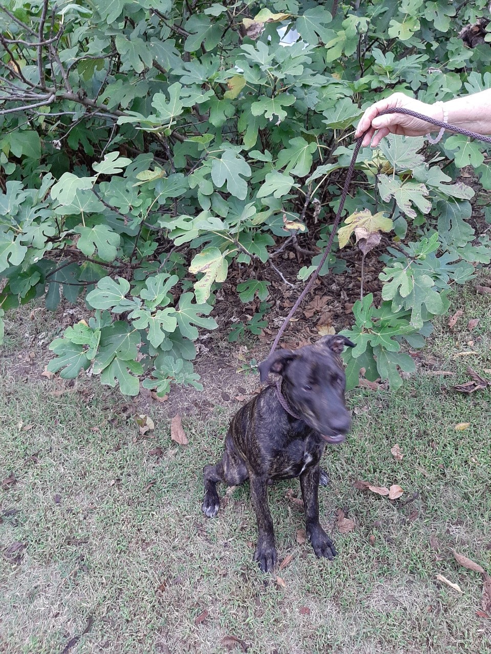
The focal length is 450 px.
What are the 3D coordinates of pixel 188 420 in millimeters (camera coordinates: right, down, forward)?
(-507, 837, 4020)

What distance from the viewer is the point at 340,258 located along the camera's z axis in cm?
472

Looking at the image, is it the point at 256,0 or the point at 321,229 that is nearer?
the point at 256,0

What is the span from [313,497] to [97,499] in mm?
1706

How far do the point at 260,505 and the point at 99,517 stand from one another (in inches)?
51.7

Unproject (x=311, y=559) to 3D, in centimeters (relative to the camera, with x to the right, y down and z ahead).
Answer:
(45, 158, 304)

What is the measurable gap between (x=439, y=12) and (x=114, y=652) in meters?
4.91

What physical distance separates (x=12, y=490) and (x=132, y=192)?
2546 mm

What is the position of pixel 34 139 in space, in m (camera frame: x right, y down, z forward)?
(-1.64, -1.46, 3.47)

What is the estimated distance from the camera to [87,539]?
327 cm

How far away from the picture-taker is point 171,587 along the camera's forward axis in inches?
117

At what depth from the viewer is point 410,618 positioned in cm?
273

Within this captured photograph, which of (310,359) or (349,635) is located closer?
(310,359)

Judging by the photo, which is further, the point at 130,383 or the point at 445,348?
the point at 445,348

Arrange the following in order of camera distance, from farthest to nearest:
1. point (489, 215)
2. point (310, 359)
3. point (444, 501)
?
point (489, 215) → point (444, 501) → point (310, 359)

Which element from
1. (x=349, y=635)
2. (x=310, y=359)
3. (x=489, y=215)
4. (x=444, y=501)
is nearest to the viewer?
(x=310, y=359)

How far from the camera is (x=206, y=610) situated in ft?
9.41

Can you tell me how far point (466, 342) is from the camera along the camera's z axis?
430cm

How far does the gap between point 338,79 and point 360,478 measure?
2.92m

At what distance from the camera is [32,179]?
376 cm

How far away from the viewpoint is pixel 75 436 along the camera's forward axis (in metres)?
3.96

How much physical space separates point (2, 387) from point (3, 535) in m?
1.55

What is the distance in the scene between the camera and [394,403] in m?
3.87
